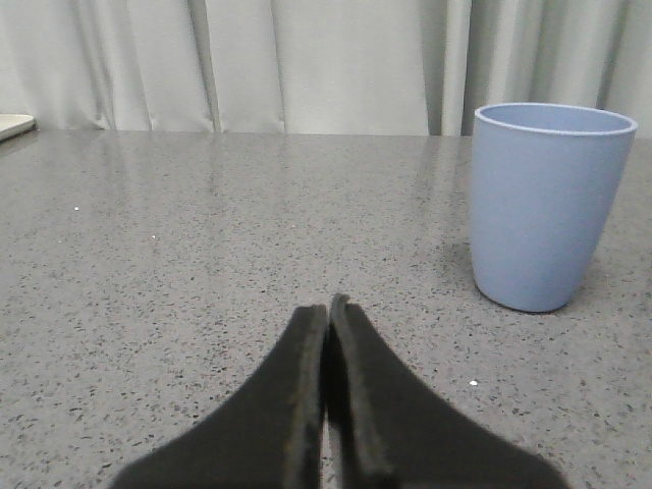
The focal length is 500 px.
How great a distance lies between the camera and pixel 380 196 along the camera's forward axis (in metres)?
0.459

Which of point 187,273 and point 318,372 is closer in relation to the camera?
point 318,372

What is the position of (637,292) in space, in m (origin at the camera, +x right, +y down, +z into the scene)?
(0.188, 0.043, 0.305)

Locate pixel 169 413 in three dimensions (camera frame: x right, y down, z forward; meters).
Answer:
(-0.066, 0.080, 0.211)

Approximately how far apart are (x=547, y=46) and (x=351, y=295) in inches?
21.26

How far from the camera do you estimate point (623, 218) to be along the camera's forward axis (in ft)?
1.349

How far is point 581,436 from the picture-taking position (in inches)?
7.94

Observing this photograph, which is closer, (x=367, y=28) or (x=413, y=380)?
(x=413, y=380)

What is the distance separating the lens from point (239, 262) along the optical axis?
13.26 inches

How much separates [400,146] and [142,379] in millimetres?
461

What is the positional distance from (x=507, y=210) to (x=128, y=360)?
0.665ft

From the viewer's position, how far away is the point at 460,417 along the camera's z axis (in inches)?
2.82

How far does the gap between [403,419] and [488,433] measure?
11mm

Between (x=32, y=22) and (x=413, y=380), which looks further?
(x=32, y=22)

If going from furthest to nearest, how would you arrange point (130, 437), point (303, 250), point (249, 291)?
point (303, 250) > point (249, 291) > point (130, 437)

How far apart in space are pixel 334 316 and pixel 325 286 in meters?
0.197

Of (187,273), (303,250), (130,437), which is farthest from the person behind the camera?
(303,250)

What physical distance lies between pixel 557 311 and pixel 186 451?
0.270 meters

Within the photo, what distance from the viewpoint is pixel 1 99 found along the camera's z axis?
26.79 inches

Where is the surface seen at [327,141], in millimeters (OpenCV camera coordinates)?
(1, -105, 647)

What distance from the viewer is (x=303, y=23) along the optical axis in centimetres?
63.6

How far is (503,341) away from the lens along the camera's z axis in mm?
259

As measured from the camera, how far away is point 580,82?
65.1 cm
